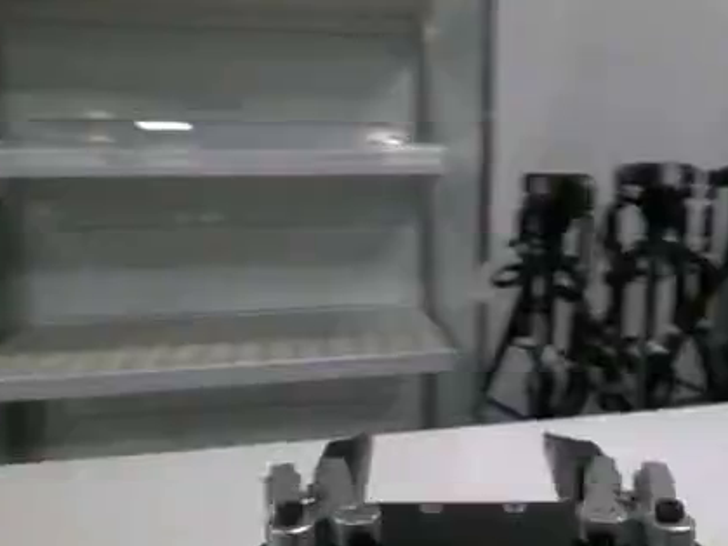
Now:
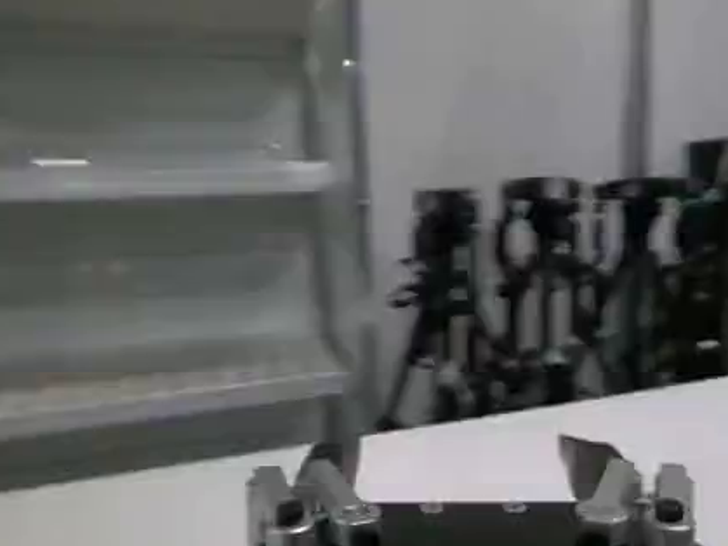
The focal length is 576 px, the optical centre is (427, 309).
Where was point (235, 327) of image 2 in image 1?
[341, 298]
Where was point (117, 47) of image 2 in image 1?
[246, 25]
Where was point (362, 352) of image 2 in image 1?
[472, 328]
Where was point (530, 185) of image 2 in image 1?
[644, 171]
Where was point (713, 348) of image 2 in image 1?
out of view
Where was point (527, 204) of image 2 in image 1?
[638, 189]
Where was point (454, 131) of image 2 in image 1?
[561, 109]
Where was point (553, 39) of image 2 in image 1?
[673, 12]
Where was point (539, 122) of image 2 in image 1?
[651, 101]
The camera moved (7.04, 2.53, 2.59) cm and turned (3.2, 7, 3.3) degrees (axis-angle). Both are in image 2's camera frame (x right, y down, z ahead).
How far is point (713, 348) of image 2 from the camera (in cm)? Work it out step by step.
In image 1: out of view, so can't triangulate
Estimated depth ≈ 130.8 cm
